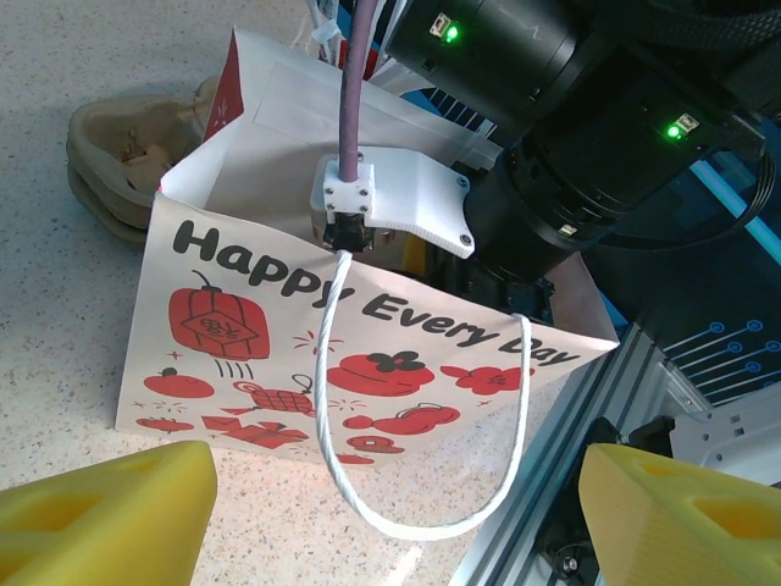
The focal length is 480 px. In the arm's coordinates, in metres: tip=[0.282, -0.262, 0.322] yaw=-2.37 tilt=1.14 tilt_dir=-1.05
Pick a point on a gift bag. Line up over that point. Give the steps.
Gift bag: at (237, 277)
Going straight down, the gripper lands at: (177, 567)
Offset right in the image ≈ -0.030 m (measured parallel to the ground, though from here the point appears right of the landing spot)
Offset up in the image ≈ 0.081 m
Image right, in the arm's axes = (cos(yaw), sin(yaw)) = (cos(-2.37), sin(-2.37)) = (-0.717, -0.697)
Image up, in the arm's axes = (-sin(yaw), cos(yaw)) = (0.697, -0.717)
Move = offset right · image right + offset up · image up = -0.030 · (-0.717, -0.697) + 0.081 · (0.697, -0.717) = (0.078, -0.037) m
Target = tip + move = (0.282, -0.262) + (0.078, -0.037) = (0.360, -0.299) m
Distance to move = √(0.078² + (-0.037)²) = 0.086 m
Already lined up (within 0.02 m)? 0.086 ≥ 0.02, so no
